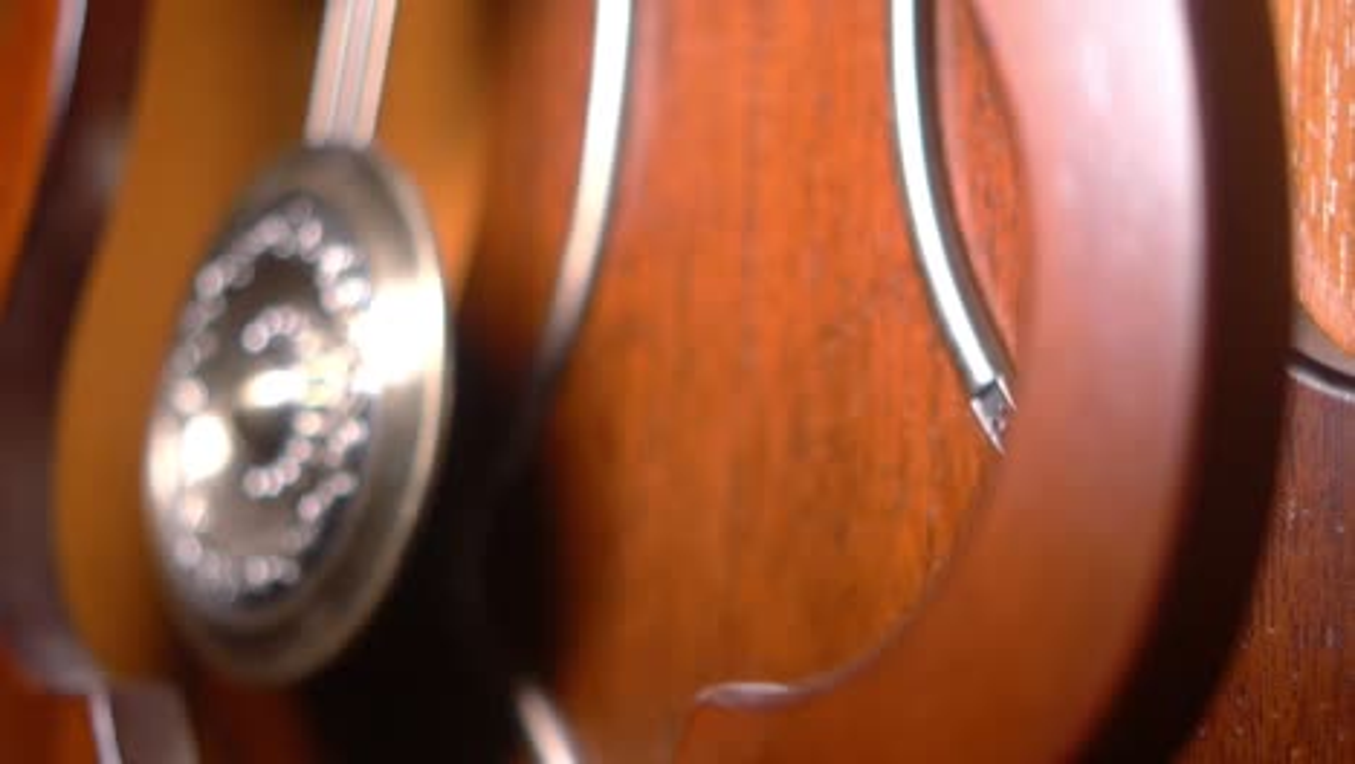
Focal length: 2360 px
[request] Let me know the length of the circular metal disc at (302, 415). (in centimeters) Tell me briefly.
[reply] Roughly 7.3 centimetres.
